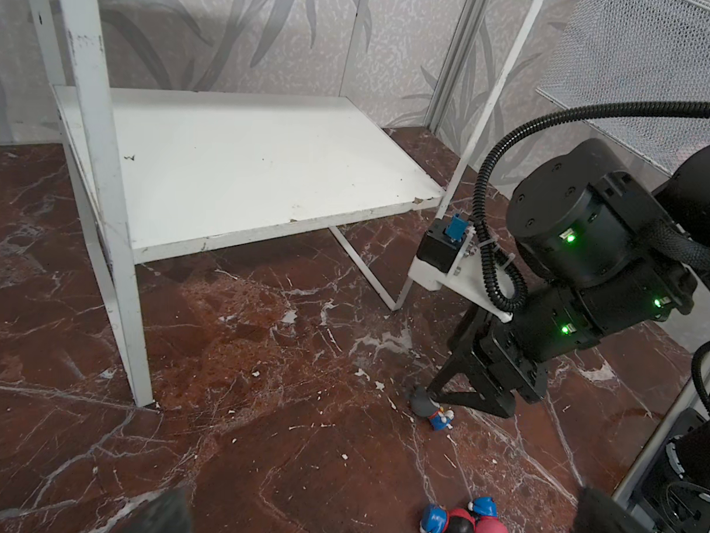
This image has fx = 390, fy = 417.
From this vantage point, how far off is the spot at [157, 28]?
[A] 23.1 in [B] 13.2 in [C] 70.5 in [D] 40.3 in
Answer: [A]
Depth reading at the spot at [504, 458]?
[A] 33.5 in [B] 73.5 in [C] 161.3 in [D] 15.3 in
Answer: [D]
what is distance of the spot at [508, 482] to the camera
[A] 3.2 in [B] 6.8 in [C] 14.6 in [D] 31.2 in
Answer: [C]
what is distance between the spot at [504, 458] and the spot at [157, 28]
[A] 26.9 in [B] 52.2 in [C] 13.9 in
Answer: [A]
